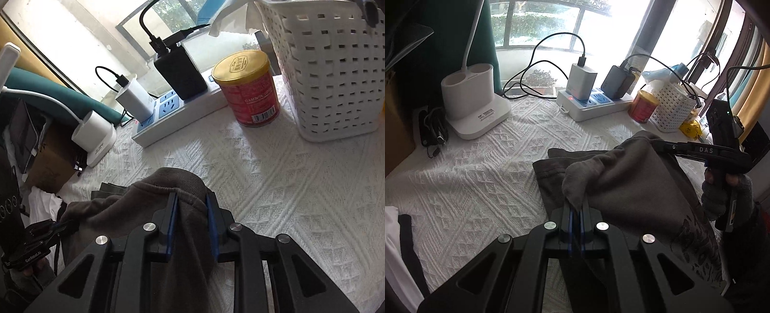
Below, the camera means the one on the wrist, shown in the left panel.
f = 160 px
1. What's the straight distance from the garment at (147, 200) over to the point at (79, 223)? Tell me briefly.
The distance separating the garment at (147, 200) and the point at (79, 223) is roughly 14.8 centimetres.
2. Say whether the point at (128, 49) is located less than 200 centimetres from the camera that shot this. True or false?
true
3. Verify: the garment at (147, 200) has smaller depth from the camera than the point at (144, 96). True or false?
true
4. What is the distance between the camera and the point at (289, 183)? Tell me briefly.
In this image, the depth of the point at (289, 183) is roughly 10.9 centimetres.
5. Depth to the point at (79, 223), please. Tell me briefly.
The camera is separated from the point at (79, 223) by 17.6 centimetres.
